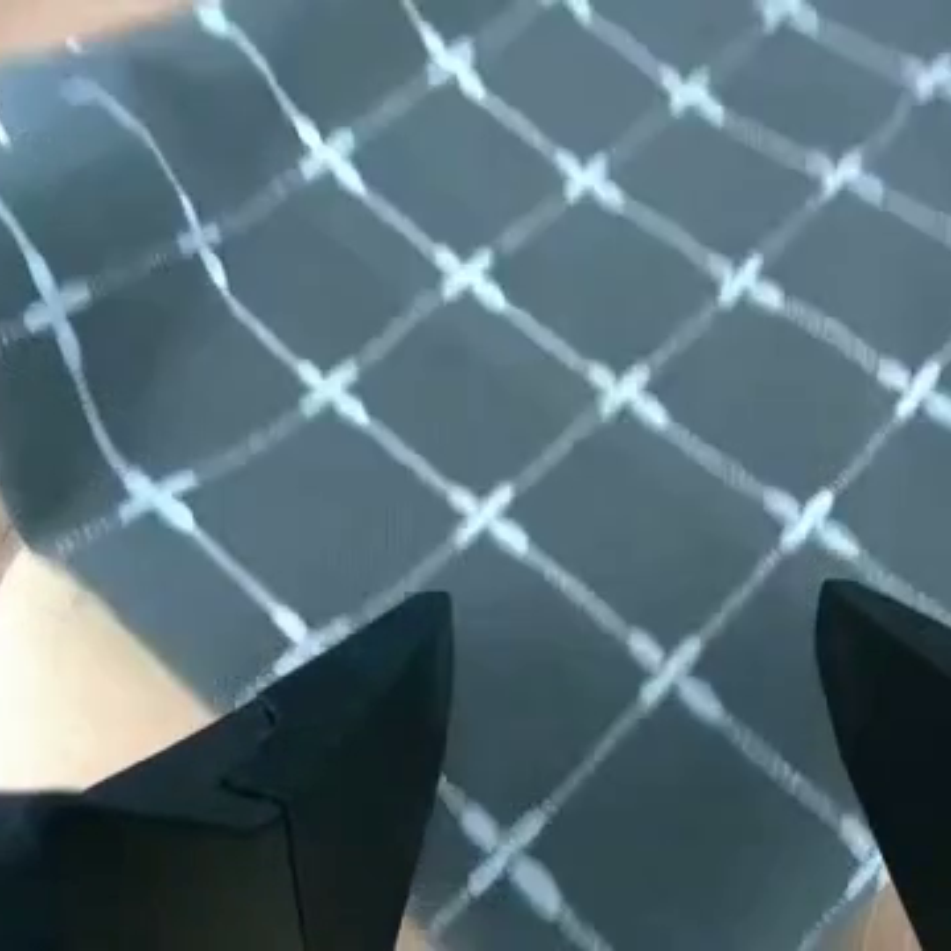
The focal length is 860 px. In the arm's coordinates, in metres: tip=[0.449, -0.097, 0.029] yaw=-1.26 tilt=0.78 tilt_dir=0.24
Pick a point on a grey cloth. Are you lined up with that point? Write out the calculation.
Grey cloth: at (608, 315)
Going straight down, the gripper lands at: (611, 682)
Offset right in the picture ~ 0.001 m
Offset up in the picture ~ 0.068 m
Picture right, in the arm's axes = (cos(yaw), sin(yaw)) = (cos(-1.26), sin(-1.26)) = (0.306, -0.952)
Picture up, in the arm's axes = (-sin(yaw), cos(yaw)) = (0.952, 0.306)
Move = offset right * picture right + offset up * picture up = 0.001 * (0.306, -0.952) + 0.068 * (0.952, 0.306) = (0.065, 0.020) m
New position = tip + move = (0.449, -0.097) + (0.065, 0.020) = (0.514, -0.077) m
Distance to move = sqrt(0.065**2 + 0.020**2) = 0.068 m
Lined up (within 0.02 m)? 0.068 >= 0.02, so no
